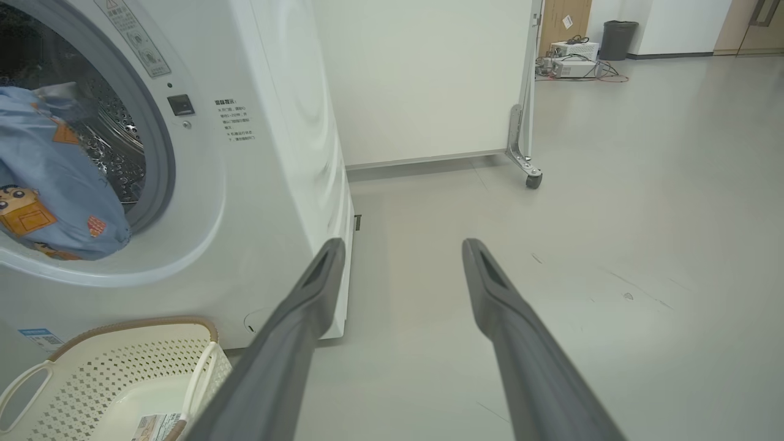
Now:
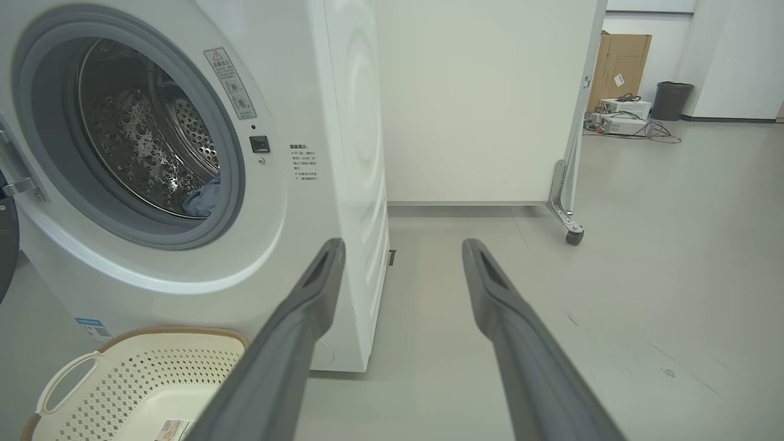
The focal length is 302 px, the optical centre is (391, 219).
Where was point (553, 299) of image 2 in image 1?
[517, 242]
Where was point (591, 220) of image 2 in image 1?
[550, 164]
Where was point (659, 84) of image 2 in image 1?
[605, 24]
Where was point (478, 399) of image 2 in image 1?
[454, 344]
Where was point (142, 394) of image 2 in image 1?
[110, 396]
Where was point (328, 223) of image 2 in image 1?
[275, 187]
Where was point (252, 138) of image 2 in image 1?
[171, 99]
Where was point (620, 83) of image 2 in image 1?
[568, 25]
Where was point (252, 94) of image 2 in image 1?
[159, 45]
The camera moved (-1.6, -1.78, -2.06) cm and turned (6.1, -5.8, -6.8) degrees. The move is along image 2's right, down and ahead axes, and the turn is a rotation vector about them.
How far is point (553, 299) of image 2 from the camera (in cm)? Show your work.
Same point in image 1: (517, 242)
Lens distortion: small
Corrected for the turn = (517, 242) rotated by (-6.1, 5.8, 6.8) degrees = (551, 294)
Parallax in y = 294 − 299 = -5 px, too small to triangulate
Estimated depth ≈ 77.0 cm
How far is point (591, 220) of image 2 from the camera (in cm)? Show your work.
Same point in image 1: (550, 164)
Lens distortion: small
Corrected for the turn = (550, 164) rotated by (-6.1, 5.8, 6.8) degrees = (593, 216)
Parallax in y = 216 − 220 = -4 px, too small to triangulate
Estimated depth ≈ 110.3 cm
